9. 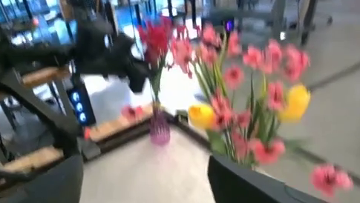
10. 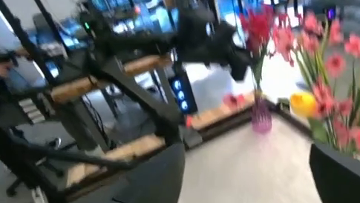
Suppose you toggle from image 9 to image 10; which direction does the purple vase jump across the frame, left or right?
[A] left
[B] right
[B] right
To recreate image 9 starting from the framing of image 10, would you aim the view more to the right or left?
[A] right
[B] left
[A] right
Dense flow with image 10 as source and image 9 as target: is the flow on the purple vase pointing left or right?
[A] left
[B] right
[A] left
